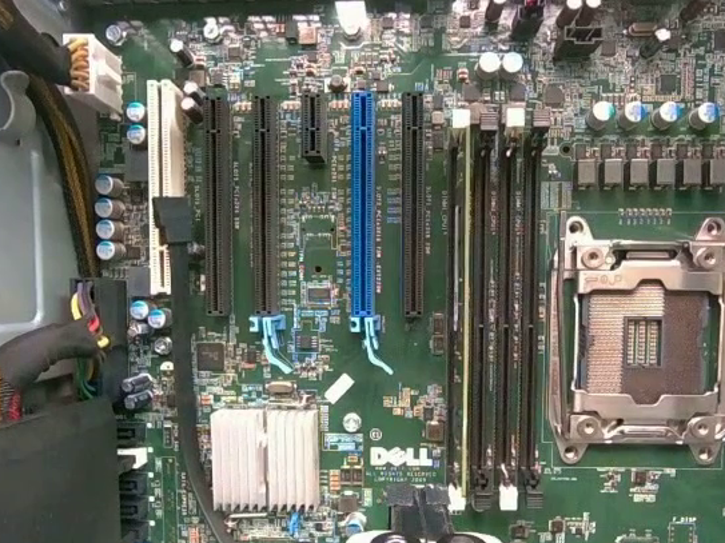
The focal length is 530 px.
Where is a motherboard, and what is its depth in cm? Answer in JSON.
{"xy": [375, 174], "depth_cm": 22.2}
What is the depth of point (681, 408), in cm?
21.7
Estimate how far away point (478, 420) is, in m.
0.223
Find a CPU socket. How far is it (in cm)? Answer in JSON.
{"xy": [642, 367], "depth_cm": 21.9}
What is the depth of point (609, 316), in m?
0.218
